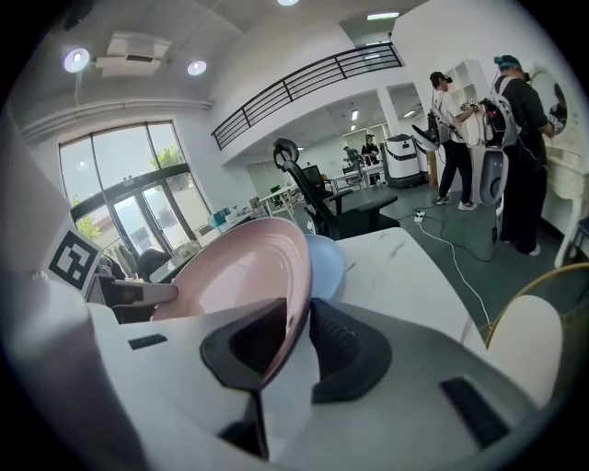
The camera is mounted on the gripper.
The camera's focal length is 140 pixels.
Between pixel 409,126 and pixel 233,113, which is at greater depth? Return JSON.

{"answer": "pixel 409,126"}

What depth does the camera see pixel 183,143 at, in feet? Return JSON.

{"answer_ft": 10.0}

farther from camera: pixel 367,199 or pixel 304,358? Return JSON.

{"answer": "pixel 367,199"}

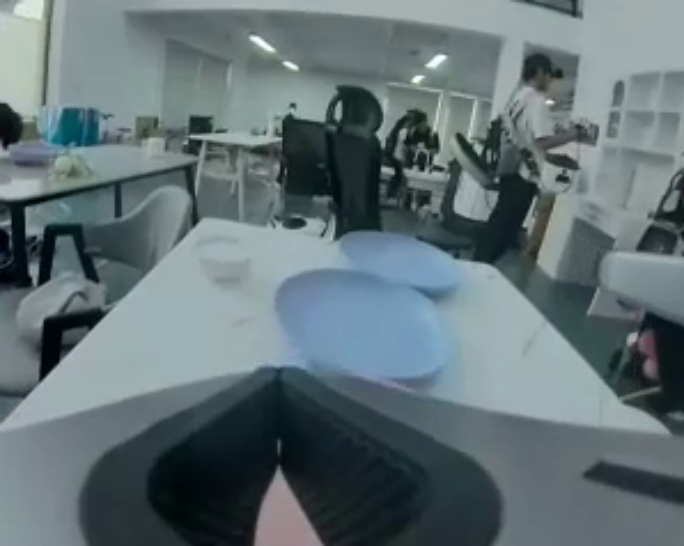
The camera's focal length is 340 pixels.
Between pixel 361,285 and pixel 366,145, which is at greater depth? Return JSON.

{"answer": "pixel 366,145"}

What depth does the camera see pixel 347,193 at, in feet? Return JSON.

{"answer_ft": 4.6}

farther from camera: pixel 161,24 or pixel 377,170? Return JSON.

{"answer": "pixel 161,24"}

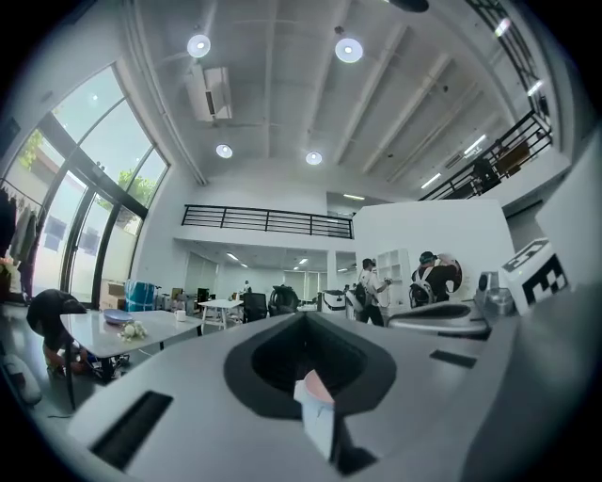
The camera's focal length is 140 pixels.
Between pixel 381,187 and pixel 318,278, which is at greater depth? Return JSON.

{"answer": "pixel 318,278"}

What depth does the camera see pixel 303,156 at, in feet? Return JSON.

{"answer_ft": 16.8}

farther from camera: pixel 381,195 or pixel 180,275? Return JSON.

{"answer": "pixel 381,195"}

